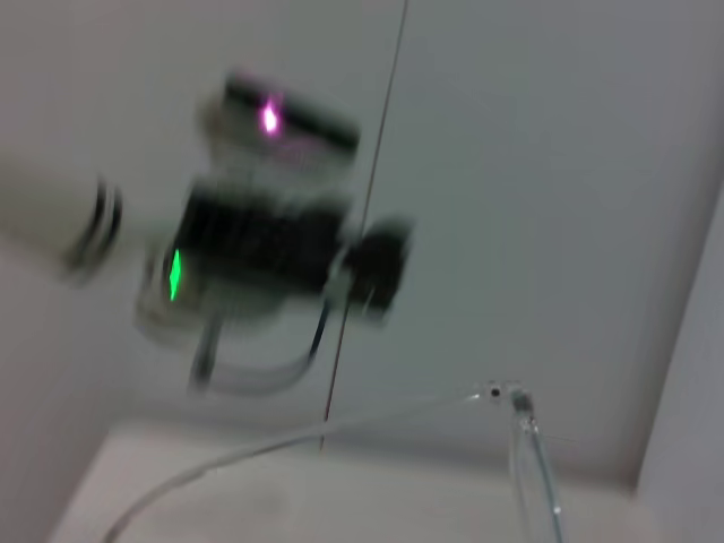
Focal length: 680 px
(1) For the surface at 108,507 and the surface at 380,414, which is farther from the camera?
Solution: the surface at 380,414
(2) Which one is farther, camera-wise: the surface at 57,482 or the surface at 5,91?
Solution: the surface at 57,482
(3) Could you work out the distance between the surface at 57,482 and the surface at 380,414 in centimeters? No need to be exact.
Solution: 31 cm
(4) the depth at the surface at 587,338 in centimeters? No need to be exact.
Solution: 66 cm
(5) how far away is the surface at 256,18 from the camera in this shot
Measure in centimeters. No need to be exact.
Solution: 55 cm
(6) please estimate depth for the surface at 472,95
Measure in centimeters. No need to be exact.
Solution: 58 cm
